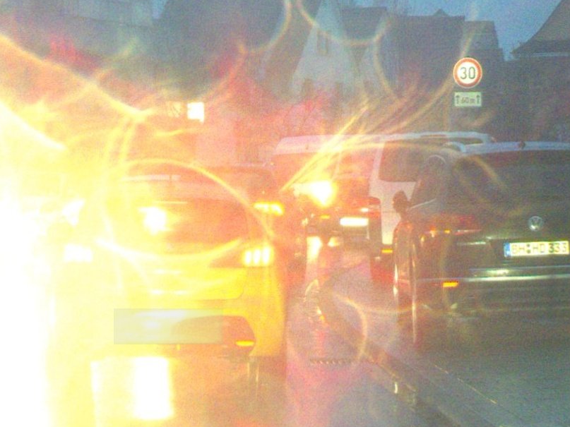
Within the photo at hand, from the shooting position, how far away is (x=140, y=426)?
16.3 metres

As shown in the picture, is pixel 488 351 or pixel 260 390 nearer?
pixel 260 390

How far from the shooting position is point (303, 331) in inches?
648

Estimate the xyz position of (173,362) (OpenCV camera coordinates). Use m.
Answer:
(-0.75, 0.99, 16.27)

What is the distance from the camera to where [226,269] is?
16329 millimetres

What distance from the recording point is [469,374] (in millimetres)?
17781

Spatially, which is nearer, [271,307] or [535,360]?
[271,307]

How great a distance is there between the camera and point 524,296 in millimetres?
19619

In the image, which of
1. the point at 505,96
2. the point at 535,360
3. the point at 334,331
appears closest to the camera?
the point at 334,331

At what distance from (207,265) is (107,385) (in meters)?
1.05

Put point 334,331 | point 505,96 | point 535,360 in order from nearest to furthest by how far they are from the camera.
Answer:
1. point 334,331
2. point 535,360
3. point 505,96

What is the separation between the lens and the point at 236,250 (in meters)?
16.4

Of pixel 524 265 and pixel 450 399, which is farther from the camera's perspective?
pixel 524 265

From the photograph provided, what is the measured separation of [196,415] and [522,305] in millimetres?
4247

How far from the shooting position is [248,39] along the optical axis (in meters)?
61.1

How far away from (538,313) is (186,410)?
4.35 meters

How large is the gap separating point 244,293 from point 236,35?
148 ft

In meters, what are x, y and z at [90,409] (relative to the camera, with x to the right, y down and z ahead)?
(-1.31, 1.31, 16.26)

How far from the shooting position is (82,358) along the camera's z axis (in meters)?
16.3

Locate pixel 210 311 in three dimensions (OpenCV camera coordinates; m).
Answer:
(-0.50, 0.66, 16.32)

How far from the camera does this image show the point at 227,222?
16.4 metres

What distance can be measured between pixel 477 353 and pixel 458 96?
28.6 metres

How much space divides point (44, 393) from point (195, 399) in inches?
39.7
